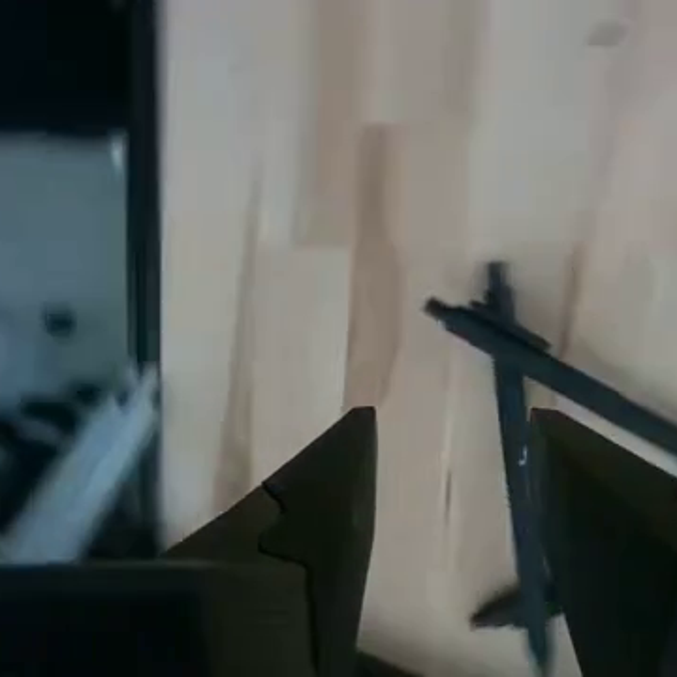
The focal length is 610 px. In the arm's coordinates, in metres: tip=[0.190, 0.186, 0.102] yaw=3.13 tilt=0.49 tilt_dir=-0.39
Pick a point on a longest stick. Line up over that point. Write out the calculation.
Longest stick: pixel (512, 452)
Spot straight below the gripper: (581, 335)
Offset right in the image ≈ -0.022 m
Offset up in the image ≈ -0.044 m
Image right, in the arm's axes = (cos(yaw), sin(yaw)) = (cos(3.13), sin(3.13)) = (-1.000, 0.012)
Image up, in the arm's axes = (-sin(yaw), cos(yaw)) = (-0.012, -1.000)
Move = offset right × image right + offset up × image up = -0.022 × (-1.000, 0.012) + (-0.044) × (-0.012, -1.000) = (0.023, 0.044) m
New position = tip + move = (0.190, 0.186) + (0.023, 0.044) = (0.213, 0.230) m
Distance to move = √(0.023² + 0.044²) = 0.050 m
Lined up to begin with (within 0.02 m)? 0.050 ≥ 0.02, so no
